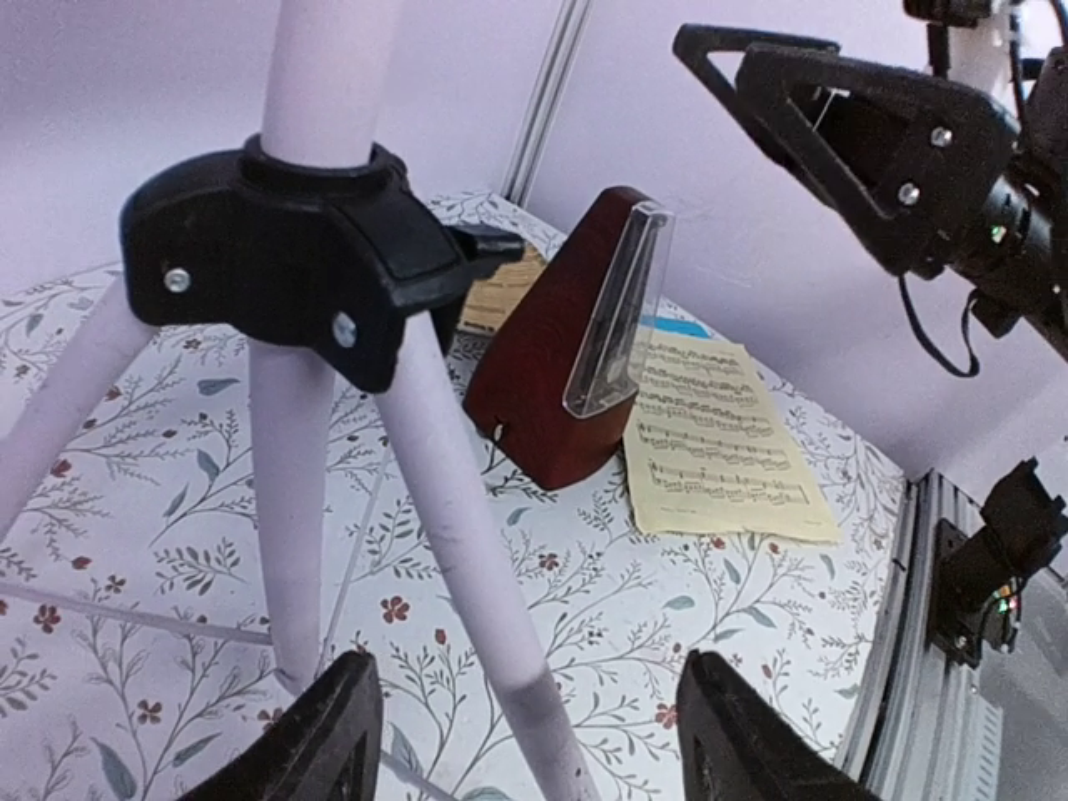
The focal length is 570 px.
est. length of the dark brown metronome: 18.8 centimeters
